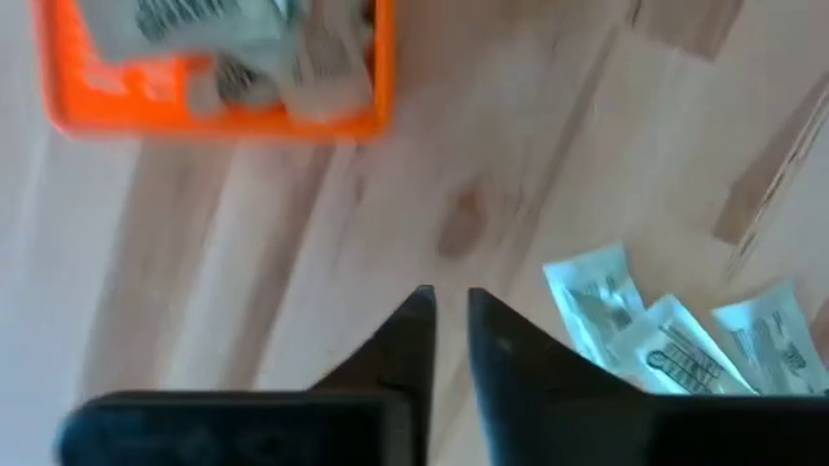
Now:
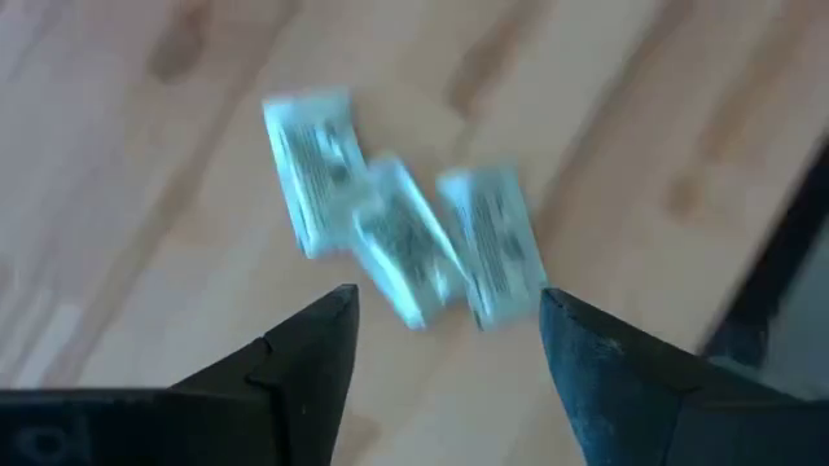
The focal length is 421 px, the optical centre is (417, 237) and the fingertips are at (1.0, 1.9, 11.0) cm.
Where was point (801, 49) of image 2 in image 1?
out of view
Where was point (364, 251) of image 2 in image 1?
[651, 378]
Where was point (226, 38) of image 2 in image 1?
[499, 211]
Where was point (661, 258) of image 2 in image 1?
out of view
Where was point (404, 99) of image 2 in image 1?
[673, 238]
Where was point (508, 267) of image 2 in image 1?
[790, 376]
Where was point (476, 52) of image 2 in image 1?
[743, 181]
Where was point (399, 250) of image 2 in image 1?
[685, 377]
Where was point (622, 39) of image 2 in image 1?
out of view
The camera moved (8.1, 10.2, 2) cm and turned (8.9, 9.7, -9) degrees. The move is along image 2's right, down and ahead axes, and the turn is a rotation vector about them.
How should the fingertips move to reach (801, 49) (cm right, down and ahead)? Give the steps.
Same point in image 1: out of view, so can't triangulate
Estimated depth ≈ 18.5 cm
Right of the camera ≈ 17.1 cm
Down from the camera ≈ -8.4 cm
From the fingertips = (right, down, depth) - fingertips = (17.1, -8.4, 18.5) - (1.0, 1.9, 11.0) = (16.1, -10.3, 7.5) cm
Is that point where the fingertips would close? no
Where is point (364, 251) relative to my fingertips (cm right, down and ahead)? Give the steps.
Same point in image 1: (651, 378)
Lens distortion: small
With the camera's turn undone = (651, 378) rotated by (-8.9, -9.7, 9) degrees = (549, 472)
Parallax in y = 472 - 251 = 221 px
Pixels from centre = 472 - 237 = 235 px
Depth = (focal length × move down - pixels from centre × move ahead) / parallax = (421 × 10.2 - 235 × 2) / 221 = (4294.2 - 470) / 221 = 3824.2 / 221 = 17.3 cm
Right of the camera = (x - centre x) × depth / focal length = (364 - 417) × 17.3 / 421 = -2.2 cm
Down from the camera = (y - centre y) × depth / focal length = (251 - 237) × 17.3 / 421 = 0.6 cm
From the fingertips = (right, down, depth) - fingertips = (-2.2, 0.6, 17.3) - (1.0, 1.9, 11.0) = (-3.2, -1.3, 6.3) cm
Is that point where the fingertips would close? no
